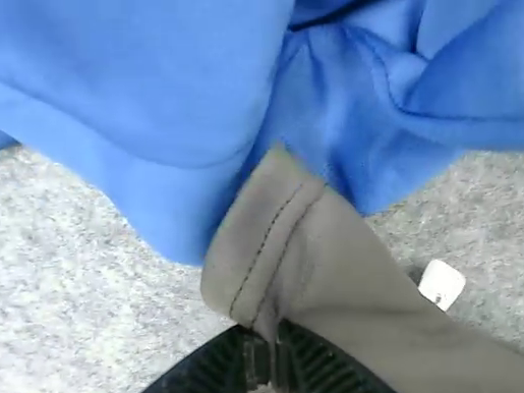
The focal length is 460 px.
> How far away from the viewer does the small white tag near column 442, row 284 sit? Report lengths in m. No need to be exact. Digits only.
0.17
